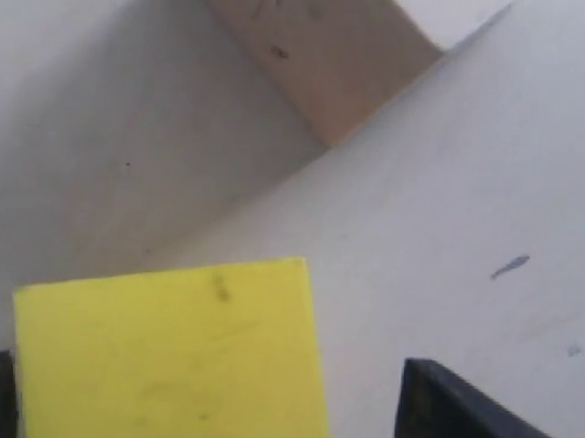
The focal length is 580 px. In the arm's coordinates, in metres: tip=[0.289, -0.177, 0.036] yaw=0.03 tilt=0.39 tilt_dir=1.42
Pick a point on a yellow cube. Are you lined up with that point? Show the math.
Yellow cube: pixel (169, 435)
Going straight down, the gripper lands at: (216, 397)
Error right in the image ~ -0.010 m
Error up in the image ~ -0.007 m
Image right, in the arm's axes = (cos(yaw), sin(yaw)) = (cos(0.03), sin(0.03)) = (1.000, 0.030)
Image up, in the arm's axes = (-sin(yaw), cos(yaw)) = (-0.030, 1.000)
Move = error right * image right + error up * image up = -0.010 * (1.000, 0.030) + (-0.007) * (-0.030, 1.000) = (-0.010, -0.007) m
Goal = tip + move = (0.289, -0.177) + (-0.010, -0.007) = (0.279, -0.184) m
Length of the move = sqrt((-0.010)**2 + (-0.007)**2) = 0.012 m
Lined up (within 0.02 m)? 0.012 < 0.02, so yes
